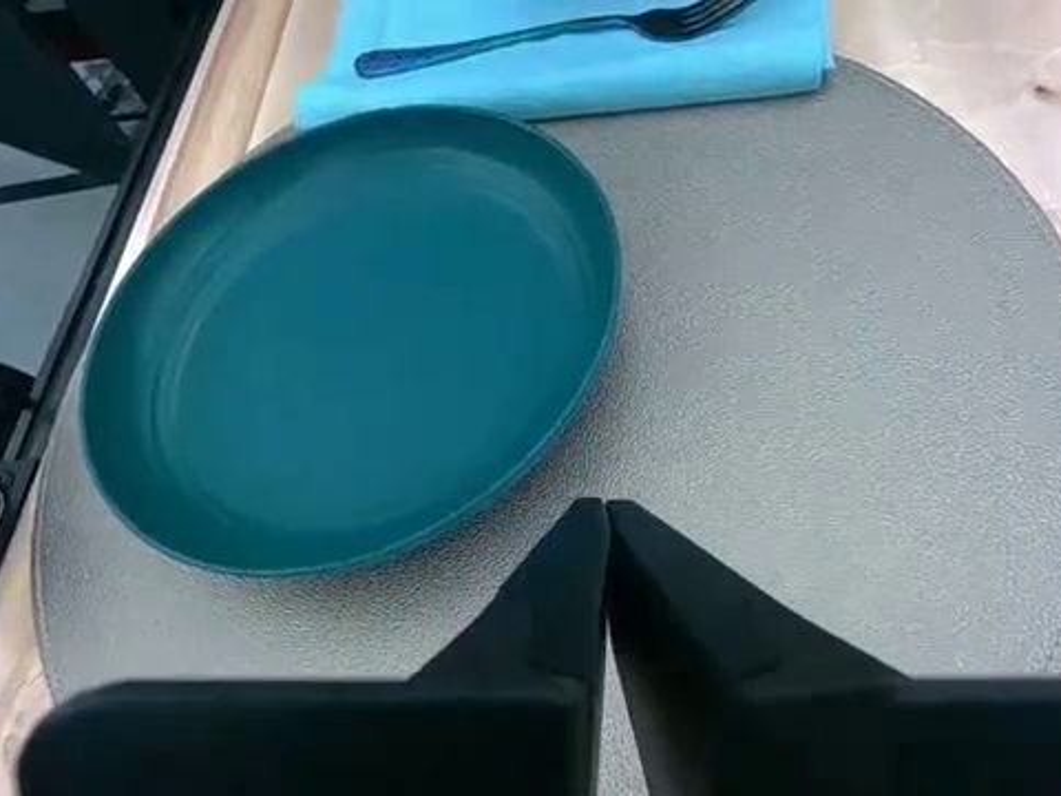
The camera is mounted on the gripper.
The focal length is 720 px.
Is the round teal plate at pixel (352, 332) skinnier than 500 mm?
A: No B: Yes
B
Which way must the round teal plate at pixel (352, 332) move to be centred horizontally in the photo, right or left?
A: right B: left
A
